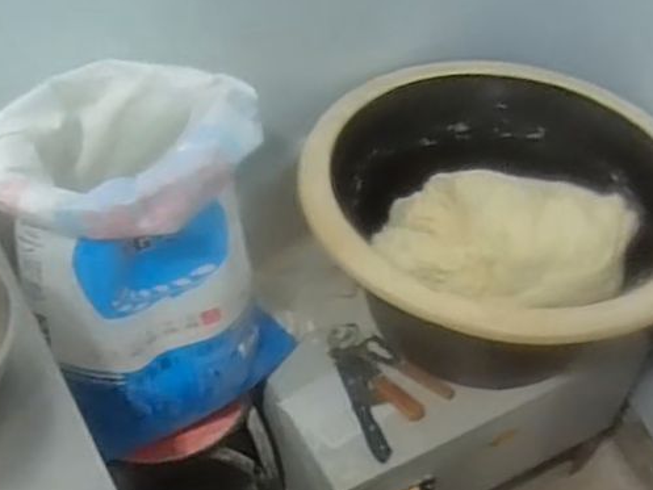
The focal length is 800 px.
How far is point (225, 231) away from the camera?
1045mm

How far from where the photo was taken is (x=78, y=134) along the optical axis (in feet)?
3.676

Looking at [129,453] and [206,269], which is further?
[129,453]

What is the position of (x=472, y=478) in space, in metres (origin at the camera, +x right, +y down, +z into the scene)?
(0.258, 0.414, 1.390)

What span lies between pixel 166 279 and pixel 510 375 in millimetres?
644

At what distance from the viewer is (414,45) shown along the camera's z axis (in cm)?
144.3

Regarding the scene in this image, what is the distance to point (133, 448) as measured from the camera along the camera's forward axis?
118.1 centimetres

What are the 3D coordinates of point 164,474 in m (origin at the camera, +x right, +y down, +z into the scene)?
(-0.298, 0.425, 1.468)

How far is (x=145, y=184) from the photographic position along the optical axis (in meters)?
0.888

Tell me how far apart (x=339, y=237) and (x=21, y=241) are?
0.405 m

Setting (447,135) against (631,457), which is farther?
(631,457)

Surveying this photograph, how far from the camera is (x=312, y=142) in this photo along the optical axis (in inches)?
50.00

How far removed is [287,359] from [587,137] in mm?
655

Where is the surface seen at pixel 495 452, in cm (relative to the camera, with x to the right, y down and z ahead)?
(30.0, 36.7, 138.8)

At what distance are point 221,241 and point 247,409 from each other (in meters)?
0.350

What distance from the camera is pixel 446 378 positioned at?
53.74 inches

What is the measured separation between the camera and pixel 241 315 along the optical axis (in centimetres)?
112.0

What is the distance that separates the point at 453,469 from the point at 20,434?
2.484 ft

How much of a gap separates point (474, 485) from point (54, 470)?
87.1cm

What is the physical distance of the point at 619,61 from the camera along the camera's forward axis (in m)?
1.242

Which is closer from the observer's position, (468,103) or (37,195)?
(37,195)

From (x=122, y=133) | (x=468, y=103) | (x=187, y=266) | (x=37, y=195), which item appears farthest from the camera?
(x=468, y=103)

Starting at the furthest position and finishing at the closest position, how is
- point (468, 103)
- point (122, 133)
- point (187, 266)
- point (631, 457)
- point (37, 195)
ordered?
point (631, 457), point (468, 103), point (122, 133), point (187, 266), point (37, 195)
